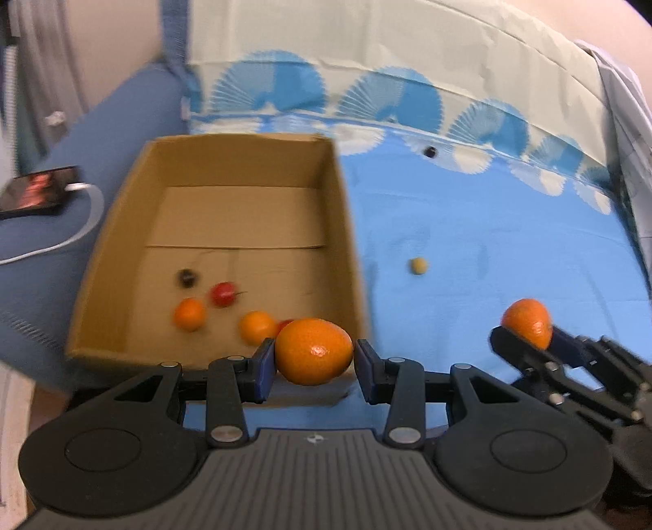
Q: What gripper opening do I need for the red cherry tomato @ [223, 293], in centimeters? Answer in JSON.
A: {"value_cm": 4}
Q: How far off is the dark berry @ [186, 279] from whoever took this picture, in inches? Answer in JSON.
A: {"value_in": 14}
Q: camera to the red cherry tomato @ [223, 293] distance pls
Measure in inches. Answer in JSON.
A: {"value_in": 14}
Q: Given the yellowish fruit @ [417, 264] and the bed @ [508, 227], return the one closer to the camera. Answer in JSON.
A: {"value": "yellowish fruit"}
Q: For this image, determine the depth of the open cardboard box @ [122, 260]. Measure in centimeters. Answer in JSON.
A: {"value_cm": 32}
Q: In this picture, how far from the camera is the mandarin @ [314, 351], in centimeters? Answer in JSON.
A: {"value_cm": 12}
